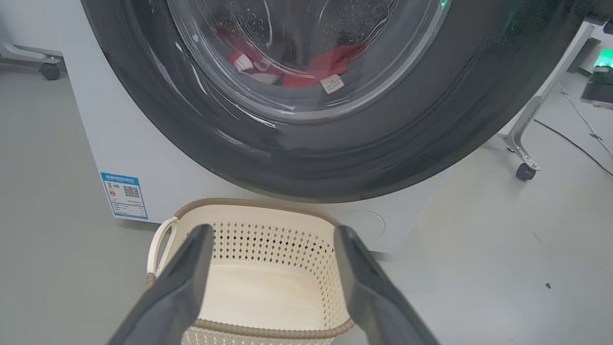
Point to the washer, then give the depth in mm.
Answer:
[105, 121], 439 mm

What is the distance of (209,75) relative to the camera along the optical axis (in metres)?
0.41

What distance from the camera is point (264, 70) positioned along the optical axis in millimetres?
460

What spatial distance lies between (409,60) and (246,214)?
329 millimetres

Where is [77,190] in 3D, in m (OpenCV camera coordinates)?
(-0.501, 0.038, 0.618)

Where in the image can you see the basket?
(253, 329)

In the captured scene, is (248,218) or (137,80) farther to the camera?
(248,218)

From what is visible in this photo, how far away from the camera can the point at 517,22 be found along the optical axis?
0.33m

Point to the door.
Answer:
(315, 165)

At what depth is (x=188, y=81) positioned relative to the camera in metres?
0.40

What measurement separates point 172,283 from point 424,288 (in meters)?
0.64

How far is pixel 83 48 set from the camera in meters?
0.38

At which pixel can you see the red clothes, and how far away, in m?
(328, 62), 0.449 m

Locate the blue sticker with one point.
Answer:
(123, 194)

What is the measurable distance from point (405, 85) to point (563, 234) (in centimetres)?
81.4

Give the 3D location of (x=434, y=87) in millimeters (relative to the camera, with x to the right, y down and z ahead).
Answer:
(152, -101, 390)

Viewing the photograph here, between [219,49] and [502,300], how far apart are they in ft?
2.35

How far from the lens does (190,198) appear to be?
0.53 metres

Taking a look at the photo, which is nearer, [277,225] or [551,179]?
[277,225]

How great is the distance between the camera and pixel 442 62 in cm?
37.9

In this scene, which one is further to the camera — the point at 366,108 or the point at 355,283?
the point at 366,108

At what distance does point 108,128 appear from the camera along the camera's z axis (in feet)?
1.46
